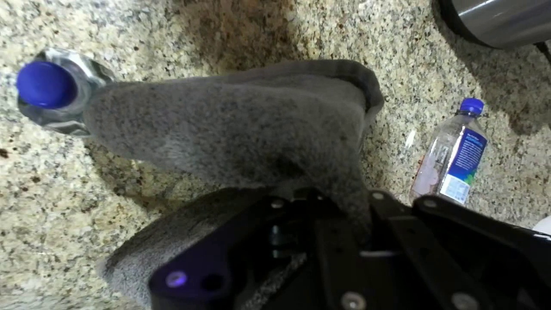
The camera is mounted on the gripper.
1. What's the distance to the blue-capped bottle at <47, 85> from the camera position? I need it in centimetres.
20.0 centimetres.
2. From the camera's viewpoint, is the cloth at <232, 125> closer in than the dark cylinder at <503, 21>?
Yes.
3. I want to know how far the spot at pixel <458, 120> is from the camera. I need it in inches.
18.9 inches.
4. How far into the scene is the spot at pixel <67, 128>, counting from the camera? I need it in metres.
0.277 metres.
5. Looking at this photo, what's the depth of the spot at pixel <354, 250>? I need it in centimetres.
9.0 centimetres.
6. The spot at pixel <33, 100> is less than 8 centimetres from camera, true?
No.
